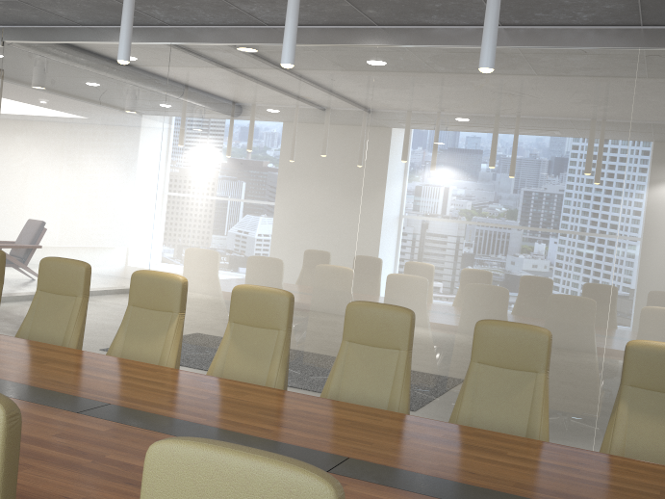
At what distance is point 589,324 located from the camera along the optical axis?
649cm

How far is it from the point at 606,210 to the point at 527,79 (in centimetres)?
116

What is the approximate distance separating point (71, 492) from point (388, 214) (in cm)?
459

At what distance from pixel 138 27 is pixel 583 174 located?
422 cm

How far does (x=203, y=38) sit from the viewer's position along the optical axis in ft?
25.0

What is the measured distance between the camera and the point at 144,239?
25.8 feet

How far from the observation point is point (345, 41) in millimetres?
7147

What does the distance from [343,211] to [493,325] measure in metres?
2.48

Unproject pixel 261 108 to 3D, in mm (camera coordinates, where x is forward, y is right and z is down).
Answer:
(7454, -626, -1238)

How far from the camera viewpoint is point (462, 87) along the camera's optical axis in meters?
6.83

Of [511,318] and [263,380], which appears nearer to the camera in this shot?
[263,380]

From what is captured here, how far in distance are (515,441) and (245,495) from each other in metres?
2.83

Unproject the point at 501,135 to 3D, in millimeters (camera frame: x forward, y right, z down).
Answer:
(6723, 1308, -886)

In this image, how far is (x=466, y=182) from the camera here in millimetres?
6817

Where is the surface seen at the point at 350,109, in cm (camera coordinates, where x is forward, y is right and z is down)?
(716, 15, -117)

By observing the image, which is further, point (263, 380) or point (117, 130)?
point (117, 130)

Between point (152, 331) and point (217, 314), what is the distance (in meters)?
1.88

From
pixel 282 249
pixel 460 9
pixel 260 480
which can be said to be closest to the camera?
pixel 260 480

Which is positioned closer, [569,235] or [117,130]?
[569,235]

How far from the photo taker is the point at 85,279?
6003 millimetres

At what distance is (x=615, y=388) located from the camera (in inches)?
253

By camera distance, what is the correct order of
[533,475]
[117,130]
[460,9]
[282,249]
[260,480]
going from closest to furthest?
[260,480] → [533,475] → [460,9] → [282,249] → [117,130]

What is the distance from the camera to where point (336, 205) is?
23.6 ft
